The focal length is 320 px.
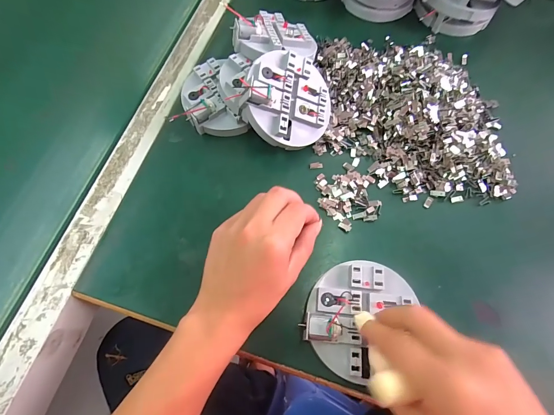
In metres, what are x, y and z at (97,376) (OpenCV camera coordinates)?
(-0.274, 0.258, 0.481)

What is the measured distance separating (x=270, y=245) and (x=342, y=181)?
140mm

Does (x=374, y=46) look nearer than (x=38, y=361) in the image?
No

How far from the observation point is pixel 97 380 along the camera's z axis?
48.1cm

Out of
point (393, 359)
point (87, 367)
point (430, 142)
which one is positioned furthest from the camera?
point (87, 367)

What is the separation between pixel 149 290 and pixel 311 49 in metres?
0.33

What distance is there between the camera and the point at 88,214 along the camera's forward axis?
1.108 ft

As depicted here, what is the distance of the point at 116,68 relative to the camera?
0.85 m

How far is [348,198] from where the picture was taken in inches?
13.35

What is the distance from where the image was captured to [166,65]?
41.3 cm

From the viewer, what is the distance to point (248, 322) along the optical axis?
26.0cm

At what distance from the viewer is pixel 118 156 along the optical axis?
1.200 ft

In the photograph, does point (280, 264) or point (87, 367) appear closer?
point (280, 264)

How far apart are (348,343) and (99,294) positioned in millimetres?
240

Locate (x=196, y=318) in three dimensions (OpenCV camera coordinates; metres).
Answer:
(-0.065, 0.090, 0.257)

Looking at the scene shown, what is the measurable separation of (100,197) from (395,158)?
32.9cm

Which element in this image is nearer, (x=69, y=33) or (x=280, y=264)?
(x=280, y=264)

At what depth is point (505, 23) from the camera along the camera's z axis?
472 mm

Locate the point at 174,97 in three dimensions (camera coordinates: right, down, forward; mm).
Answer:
(-129, -138, 399)

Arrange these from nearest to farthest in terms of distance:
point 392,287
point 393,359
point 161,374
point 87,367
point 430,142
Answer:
point 393,359
point 161,374
point 392,287
point 430,142
point 87,367

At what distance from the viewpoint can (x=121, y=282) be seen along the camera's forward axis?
0.32 metres

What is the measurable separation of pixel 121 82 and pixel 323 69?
69.5 centimetres

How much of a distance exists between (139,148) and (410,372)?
344mm
